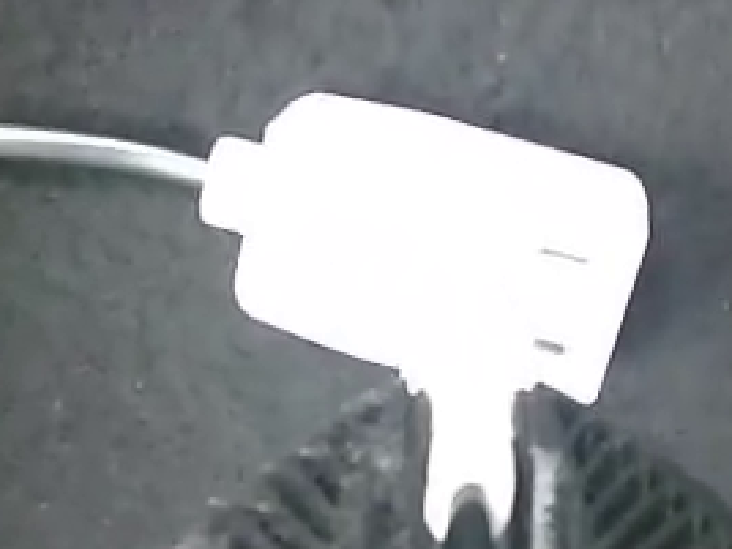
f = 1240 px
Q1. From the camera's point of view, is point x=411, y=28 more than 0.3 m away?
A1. no

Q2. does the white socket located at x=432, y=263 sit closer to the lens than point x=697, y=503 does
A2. no

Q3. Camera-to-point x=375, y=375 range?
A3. 0.177 m

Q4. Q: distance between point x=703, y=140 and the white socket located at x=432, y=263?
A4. 0.039 m

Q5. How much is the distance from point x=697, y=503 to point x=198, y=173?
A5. 0.086 m

